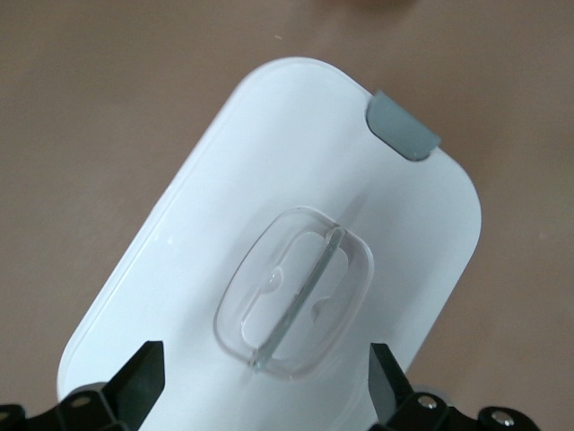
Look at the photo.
> What's the depth to pixel <43, 230>? I need it in m.
0.359
> How far away does pixel <153, 65> sit from the point where this was shot? I need it in m.
0.366
> Please tell me the depth of pixel <382, 145> as seen from the camera. I need it in m.
0.284
> What depth would a depth sensor at the camera report for pixel <159, 350>? I need it in m.
0.146
> Roughly how much farther back than pixel <214, 338> is pixel <421, 375>? I need it in m.
0.187
> Camera-to-pixel <68, 236> range? I need it in m.
0.365
